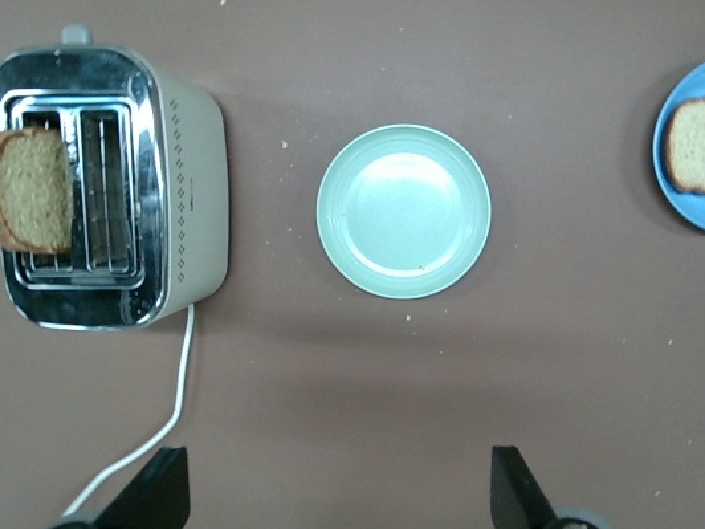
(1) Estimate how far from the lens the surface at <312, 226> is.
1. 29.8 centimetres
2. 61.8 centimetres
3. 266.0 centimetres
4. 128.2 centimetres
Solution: 2. 61.8 centimetres
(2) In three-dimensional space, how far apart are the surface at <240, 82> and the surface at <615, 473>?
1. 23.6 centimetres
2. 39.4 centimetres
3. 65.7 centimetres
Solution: 3. 65.7 centimetres
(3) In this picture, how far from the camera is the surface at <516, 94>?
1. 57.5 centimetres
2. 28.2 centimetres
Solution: 1. 57.5 centimetres
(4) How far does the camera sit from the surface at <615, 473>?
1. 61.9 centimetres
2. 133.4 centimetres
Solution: 1. 61.9 centimetres
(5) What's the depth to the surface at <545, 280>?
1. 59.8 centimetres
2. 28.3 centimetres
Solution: 1. 59.8 centimetres
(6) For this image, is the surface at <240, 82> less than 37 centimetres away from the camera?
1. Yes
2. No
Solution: 2. No
